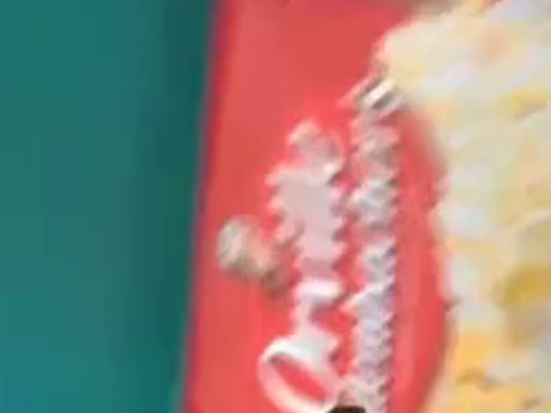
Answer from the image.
Seen from the camera, pixel <6, 268> lies at a depth of 20.3cm.
In the real scene, pixel <330, 265> and pixel <152, 6> are separated by 8.7cm, point to point.
The distance from the camera to pixel <119, 217> minus the distance to pixel <250, 54> comes out to 6.6cm.
The distance from the camera to pixel <330, 265> is 14.6cm.
The range from the camera to pixel <152, 6> is 20.2cm.
The z-distance from the camera to pixel <237, 384> is 16.8cm.
